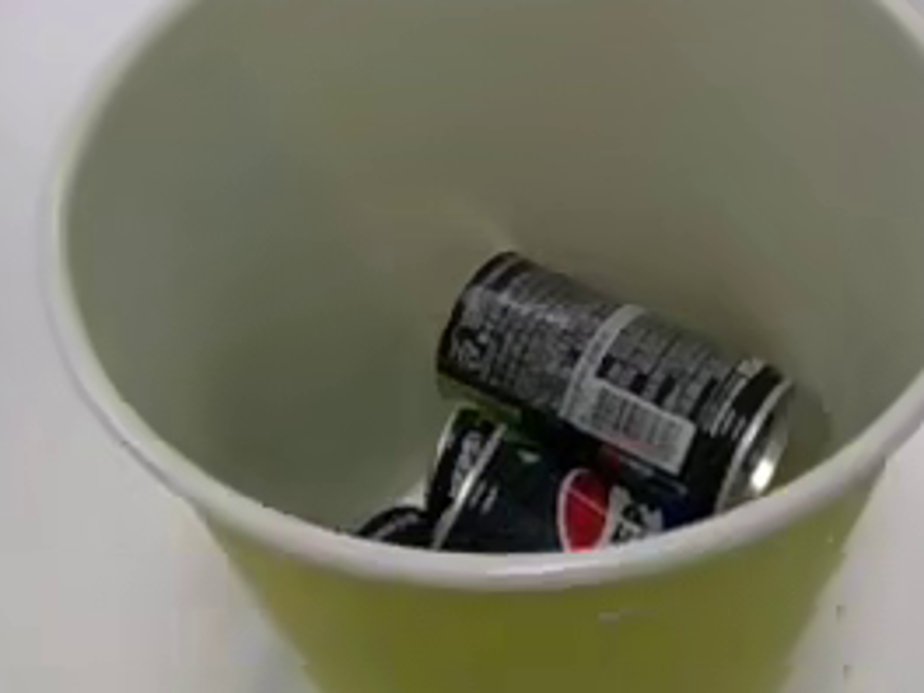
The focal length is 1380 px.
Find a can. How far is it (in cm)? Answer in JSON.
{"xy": [631, 383], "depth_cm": 39.9}
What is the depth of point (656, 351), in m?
0.401
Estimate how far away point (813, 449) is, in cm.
40.5
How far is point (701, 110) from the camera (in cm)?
39.1
